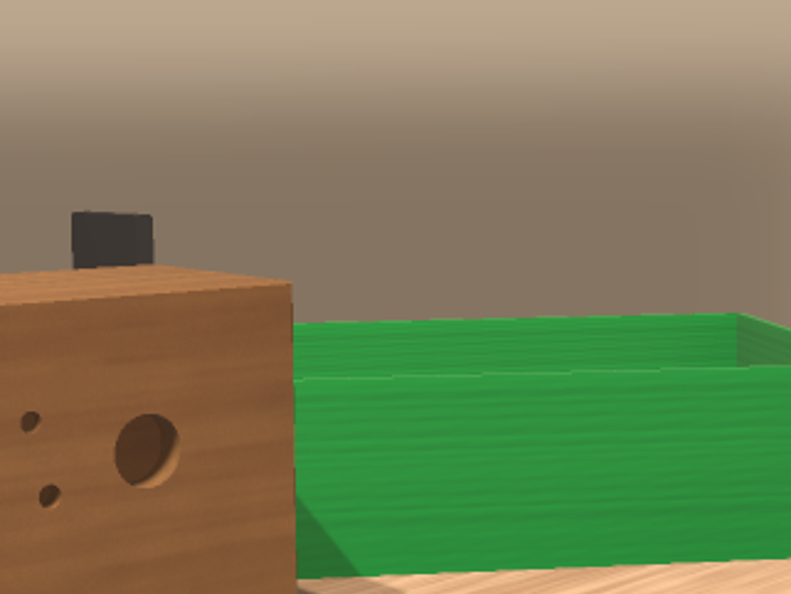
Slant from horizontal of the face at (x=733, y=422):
90 deg
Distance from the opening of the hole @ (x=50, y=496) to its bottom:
0.6 centimetres
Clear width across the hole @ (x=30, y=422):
0.5 centimetres
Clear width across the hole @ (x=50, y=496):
0.5 centimetres
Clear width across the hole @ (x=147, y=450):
1.7 centimetres
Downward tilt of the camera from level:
6 deg
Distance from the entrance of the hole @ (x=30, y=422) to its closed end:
0.3 centimetres
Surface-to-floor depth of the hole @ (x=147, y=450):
0.9 centimetres
